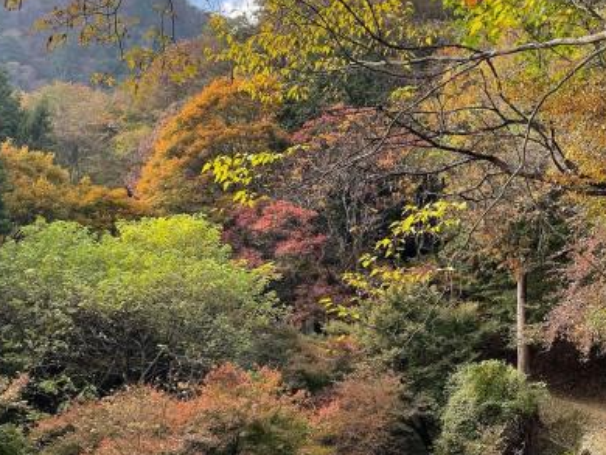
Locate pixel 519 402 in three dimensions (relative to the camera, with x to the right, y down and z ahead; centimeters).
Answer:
(352, 285, 1067)

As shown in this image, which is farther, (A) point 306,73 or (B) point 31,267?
(B) point 31,267

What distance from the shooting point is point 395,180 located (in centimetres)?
430

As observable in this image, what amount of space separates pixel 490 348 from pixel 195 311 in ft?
31.0

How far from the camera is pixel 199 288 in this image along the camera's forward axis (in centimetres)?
1215

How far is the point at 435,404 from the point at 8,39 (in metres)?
41.2

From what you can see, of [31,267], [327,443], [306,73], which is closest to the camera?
[306,73]

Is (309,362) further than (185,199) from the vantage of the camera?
No

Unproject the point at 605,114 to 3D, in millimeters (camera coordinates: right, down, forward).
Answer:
(2669, -1007, 5763)

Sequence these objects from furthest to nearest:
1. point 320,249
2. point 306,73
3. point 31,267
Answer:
point 320,249 > point 31,267 > point 306,73

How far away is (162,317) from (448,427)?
530 centimetres

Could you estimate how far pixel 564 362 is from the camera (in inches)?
722

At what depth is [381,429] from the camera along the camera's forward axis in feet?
35.1

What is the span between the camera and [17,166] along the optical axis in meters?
18.5

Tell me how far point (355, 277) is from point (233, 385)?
4024mm

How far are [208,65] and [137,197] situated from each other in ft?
19.5

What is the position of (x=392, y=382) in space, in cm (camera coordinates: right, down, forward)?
(155, 270, 1133)

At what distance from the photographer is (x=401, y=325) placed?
532 inches

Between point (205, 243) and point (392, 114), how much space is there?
38.0ft

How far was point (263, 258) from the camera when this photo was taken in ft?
55.3

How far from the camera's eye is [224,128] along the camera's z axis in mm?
18009

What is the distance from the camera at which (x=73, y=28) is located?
8.62ft
